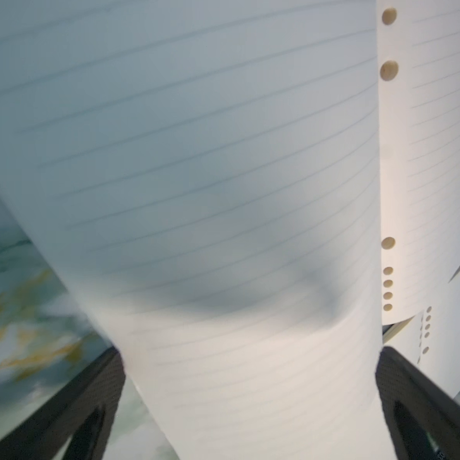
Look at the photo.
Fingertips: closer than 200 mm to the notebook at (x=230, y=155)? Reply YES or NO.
YES
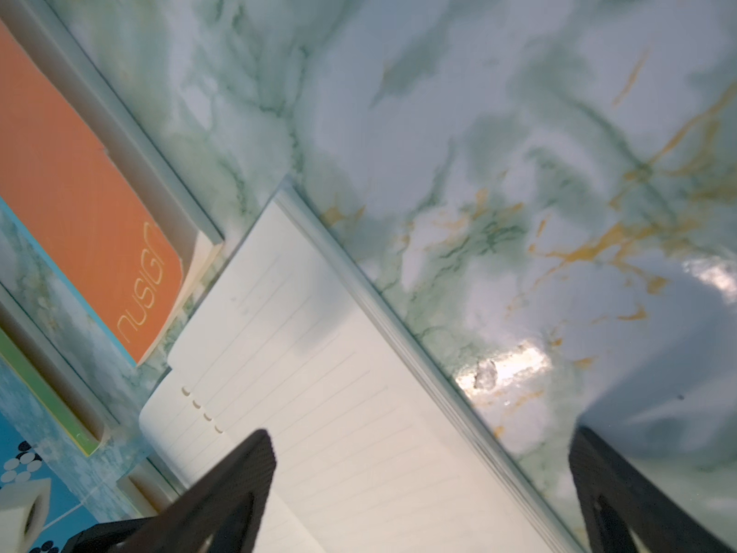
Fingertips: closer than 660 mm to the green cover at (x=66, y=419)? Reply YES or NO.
YES
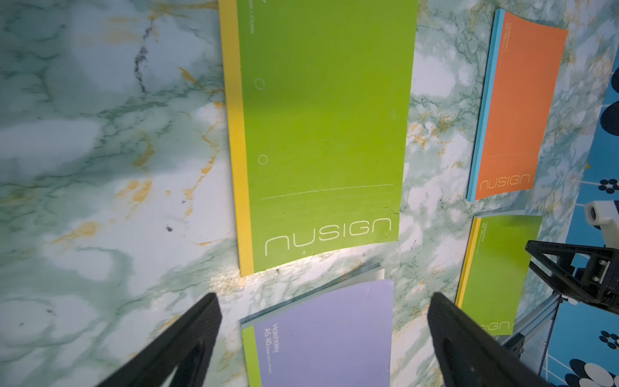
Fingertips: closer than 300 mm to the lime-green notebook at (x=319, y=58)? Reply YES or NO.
YES
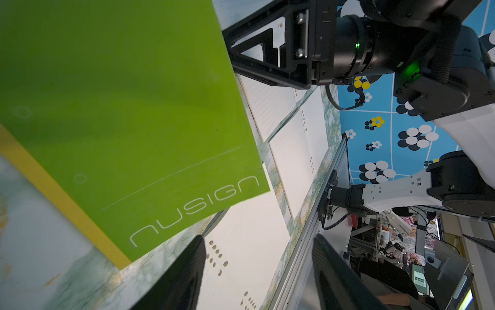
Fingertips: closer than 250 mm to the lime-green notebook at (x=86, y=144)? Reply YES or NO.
YES
